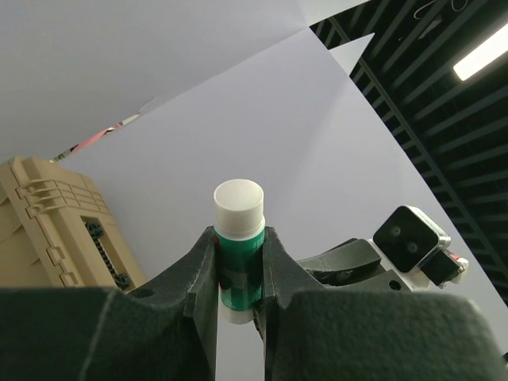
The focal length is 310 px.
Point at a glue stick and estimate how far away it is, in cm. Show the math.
Pixel: (239, 225)
Edge pixels: (216, 252), (261, 251)
Size in the image = √((261 - 216)² + (252 - 251)²) = 45 px
Real size ≈ 1.6 cm
Distance from the camera = focal length · real size / size in the image = 310 · 1.6 / 45 = 11.0 cm
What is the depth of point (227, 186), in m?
0.112
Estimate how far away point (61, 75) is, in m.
0.588
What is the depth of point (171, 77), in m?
0.775
